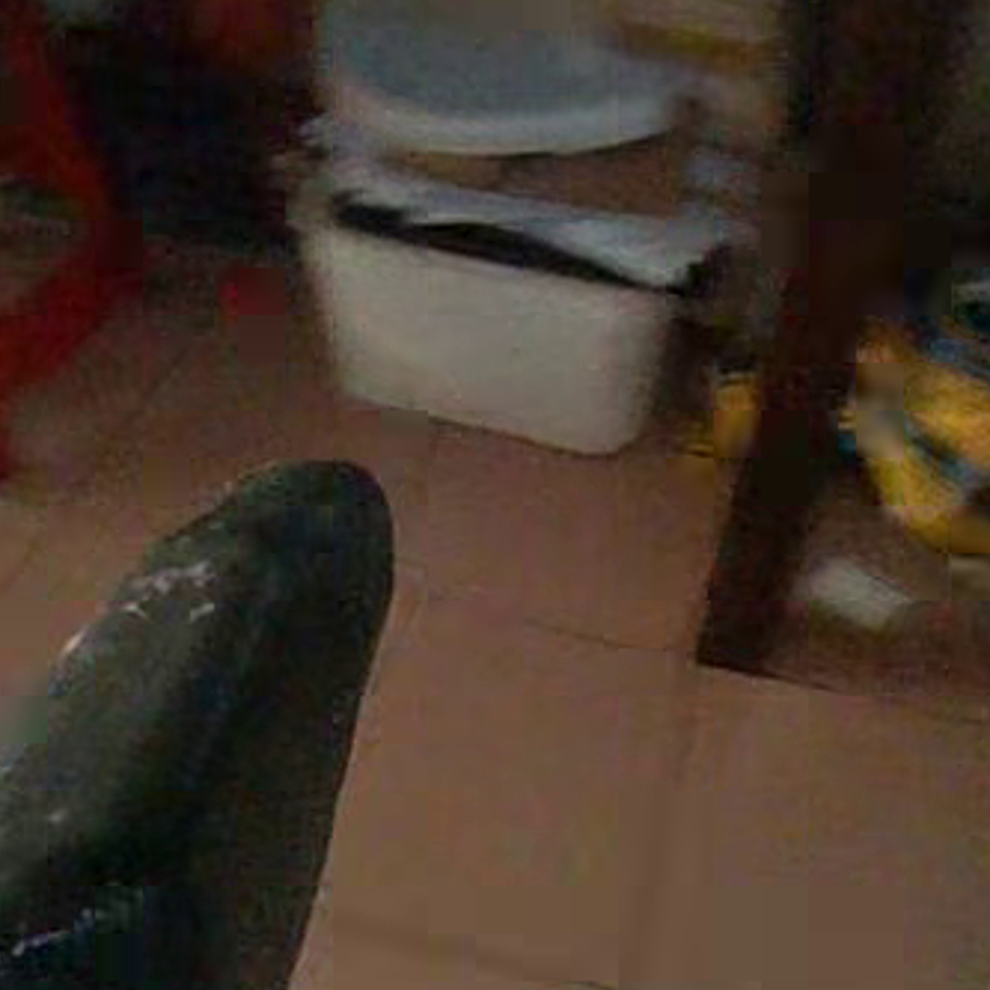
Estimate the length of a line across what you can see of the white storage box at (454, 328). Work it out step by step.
True span ≈ 28.3 cm
Edges: (315, 287), (654, 388)
Apparent span = √((654 − 315)² + (388 − 287)²) = 354 px
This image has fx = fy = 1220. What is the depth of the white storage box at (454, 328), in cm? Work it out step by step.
Distance from the camera = focal length × true span ÷ apparent span = 1220 × 28.3 ÷ 354 = 97.5 cm
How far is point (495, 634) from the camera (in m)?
0.92
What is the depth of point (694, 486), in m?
1.03
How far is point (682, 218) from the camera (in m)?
0.90
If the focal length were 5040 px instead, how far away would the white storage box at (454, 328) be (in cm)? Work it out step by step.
Distance from the camera = focal length × true span ÷ apparent span = 5040 × 28.3 ÷ 354 = 402.9 cm
